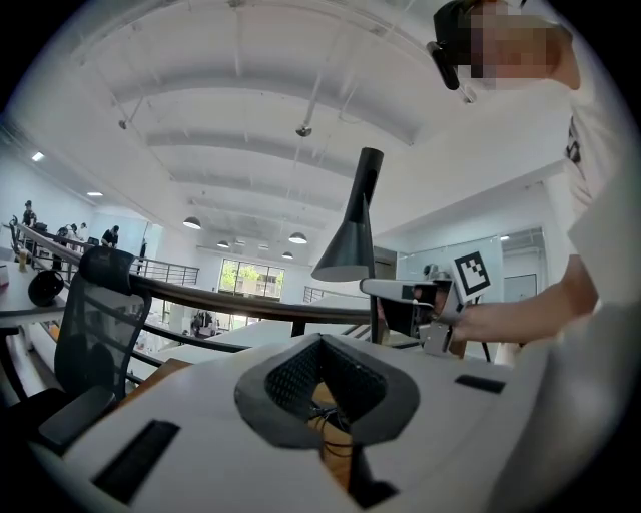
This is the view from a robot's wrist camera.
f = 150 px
ok so the spot at pixel [285, 262] and the spot at pixel [260, 190], which one is further away from the camera in this shot the spot at pixel [285, 262]
Estimate the extra distance from the camera to the spot at pixel [402, 277] compared with the spot at pixel [186, 296]. Give it in feet. approximately 11.8 ft
Okay, the spot at pixel [456, 197] versus the spot at pixel [259, 164]: which one's closer to the camera? the spot at pixel [456, 197]
How far is the spot at pixel [310, 265] from me, looking through this camera in feet? approximately 22.0 ft
How distant is the spot at pixel [402, 277] from the spot at pixel [285, 262] in feet? approximately 15.2 ft
